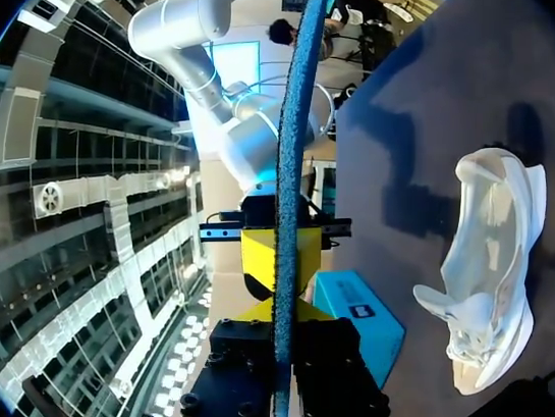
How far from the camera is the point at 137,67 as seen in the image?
4064 mm

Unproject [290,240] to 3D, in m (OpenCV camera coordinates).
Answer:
(0.004, 0.010, 0.067)

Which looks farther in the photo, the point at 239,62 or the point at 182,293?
the point at 182,293

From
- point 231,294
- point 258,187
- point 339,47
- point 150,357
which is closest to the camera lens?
point 258,187

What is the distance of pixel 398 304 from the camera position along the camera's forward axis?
397 millimetres

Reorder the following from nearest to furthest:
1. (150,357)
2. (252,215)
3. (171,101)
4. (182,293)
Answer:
(252,215), (150,357), (171,101), (182,293)

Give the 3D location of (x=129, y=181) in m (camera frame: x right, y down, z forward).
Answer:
(-3.710, -0.694, 4.467)

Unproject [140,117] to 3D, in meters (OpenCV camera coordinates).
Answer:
(-3.674, -2.438, 4.525)

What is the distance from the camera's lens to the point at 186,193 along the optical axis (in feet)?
24.207

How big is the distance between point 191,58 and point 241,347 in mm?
504

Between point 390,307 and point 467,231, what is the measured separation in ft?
1.152

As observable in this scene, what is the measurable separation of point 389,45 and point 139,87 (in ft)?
19.580

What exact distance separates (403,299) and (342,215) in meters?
0.521

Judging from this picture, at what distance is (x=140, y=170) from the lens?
203.38 inches

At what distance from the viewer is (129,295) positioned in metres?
4.262

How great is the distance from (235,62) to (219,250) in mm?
2119

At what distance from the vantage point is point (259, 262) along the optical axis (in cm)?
10.8

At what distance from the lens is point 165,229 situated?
6.217m

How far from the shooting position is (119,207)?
4.138 m

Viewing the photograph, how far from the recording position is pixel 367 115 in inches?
23.00

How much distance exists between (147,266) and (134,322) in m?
1.703

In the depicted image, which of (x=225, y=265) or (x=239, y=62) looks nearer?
(x=239, y=62)

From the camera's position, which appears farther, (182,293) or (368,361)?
(182,293)
